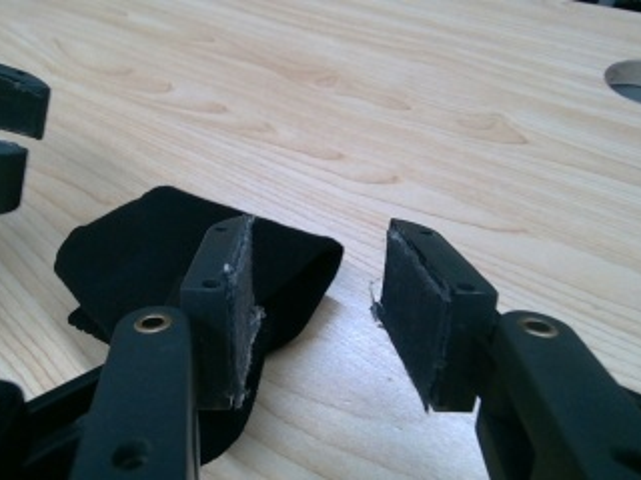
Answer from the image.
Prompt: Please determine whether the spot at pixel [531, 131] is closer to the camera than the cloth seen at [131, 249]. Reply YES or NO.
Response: NO

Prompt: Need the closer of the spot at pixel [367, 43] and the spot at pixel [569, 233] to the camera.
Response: spot at pixel [569, 233]

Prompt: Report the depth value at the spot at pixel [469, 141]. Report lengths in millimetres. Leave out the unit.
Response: 247

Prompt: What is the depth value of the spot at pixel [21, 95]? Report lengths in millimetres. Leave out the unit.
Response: 148

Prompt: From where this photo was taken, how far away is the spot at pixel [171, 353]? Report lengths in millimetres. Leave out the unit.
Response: 60

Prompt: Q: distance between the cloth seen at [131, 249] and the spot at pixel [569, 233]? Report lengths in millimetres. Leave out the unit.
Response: 190

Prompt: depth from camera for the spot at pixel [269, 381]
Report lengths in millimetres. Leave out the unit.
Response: 165

